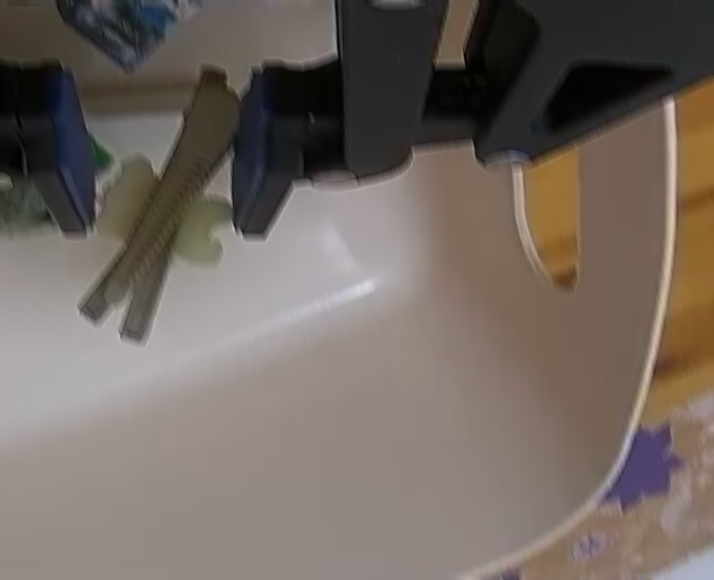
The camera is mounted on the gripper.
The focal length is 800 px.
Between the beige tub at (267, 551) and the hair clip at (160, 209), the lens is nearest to the hair clip.
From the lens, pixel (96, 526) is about 24.1 cm away.
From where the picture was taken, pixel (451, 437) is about 24.3 cm away.
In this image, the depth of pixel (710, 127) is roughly 30.0 cm.
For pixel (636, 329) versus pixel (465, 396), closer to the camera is pixel (636, 329).
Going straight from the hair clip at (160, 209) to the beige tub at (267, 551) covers 12.1 cm.
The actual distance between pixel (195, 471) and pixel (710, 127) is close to 24.3 cm.
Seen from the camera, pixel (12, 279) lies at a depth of 24.7 cm.
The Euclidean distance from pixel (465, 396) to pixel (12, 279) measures 15.4 cm.
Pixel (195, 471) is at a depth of 25.2 cm.
